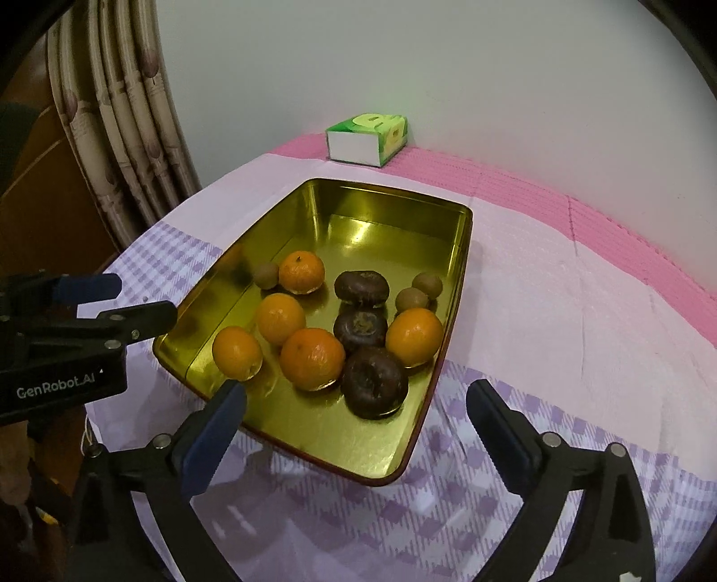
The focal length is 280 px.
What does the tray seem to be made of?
It seems to be made of shiny, gold-coloured metal.
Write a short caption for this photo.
Assorted fruit in a gold tray
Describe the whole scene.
A shiny tray holding orange, dark brown and small brownish round fruits sits on a surface covered with a pink, white and purple checked cloth. A green and white box is near the wall behind it, and a striped curtain hangs at the left. Black gripper parts reach in from the left and the bottom of the view.
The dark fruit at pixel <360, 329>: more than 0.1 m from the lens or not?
yes
